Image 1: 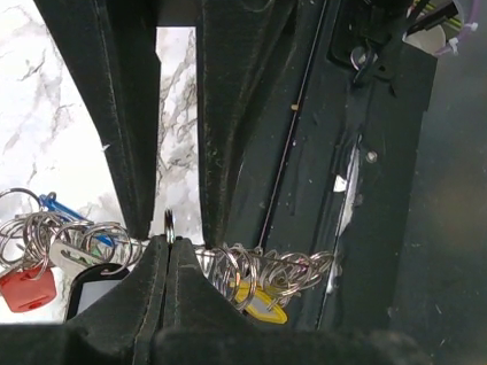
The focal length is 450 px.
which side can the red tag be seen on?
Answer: left
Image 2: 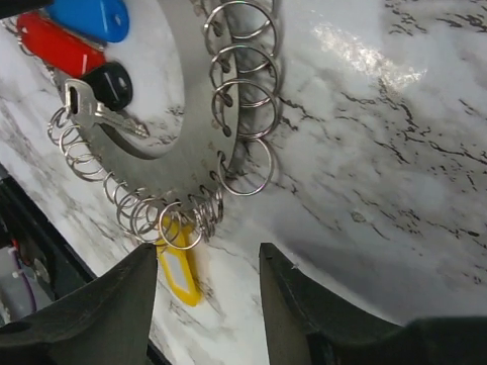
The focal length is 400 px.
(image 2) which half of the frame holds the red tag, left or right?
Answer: left
